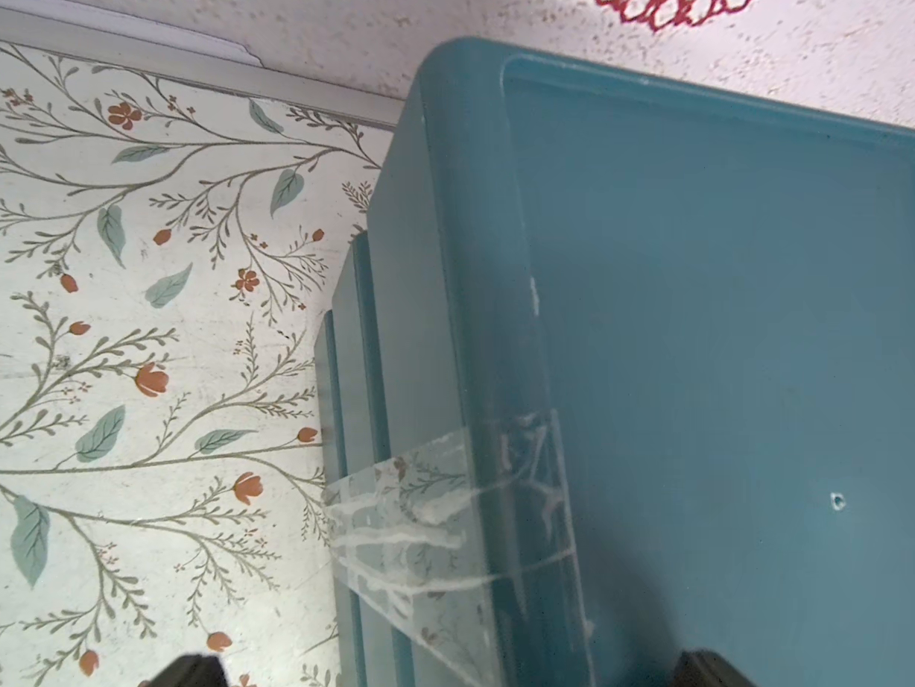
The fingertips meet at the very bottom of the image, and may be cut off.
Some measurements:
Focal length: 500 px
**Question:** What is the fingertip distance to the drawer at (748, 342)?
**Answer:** 3.8 inches

